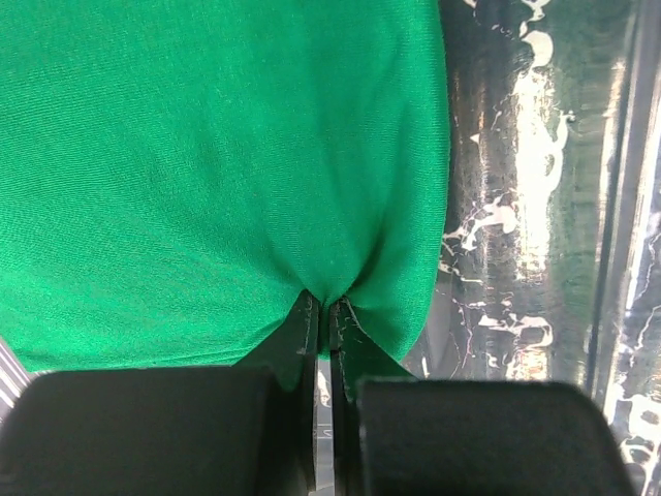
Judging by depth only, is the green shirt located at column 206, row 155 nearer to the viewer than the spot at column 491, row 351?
Yes
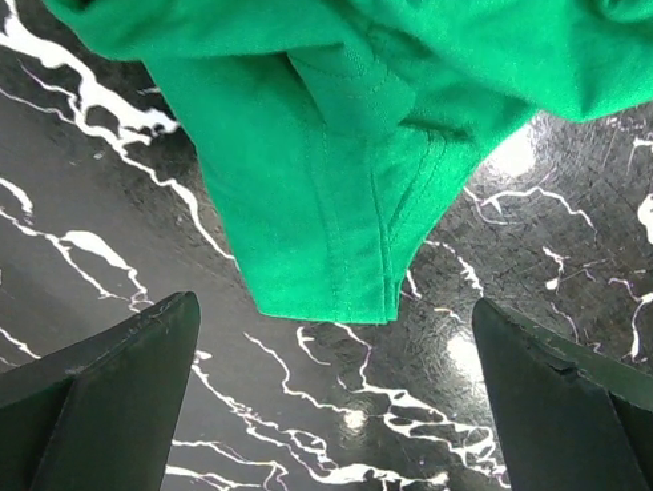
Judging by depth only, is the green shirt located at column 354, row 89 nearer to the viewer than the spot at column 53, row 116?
Yes
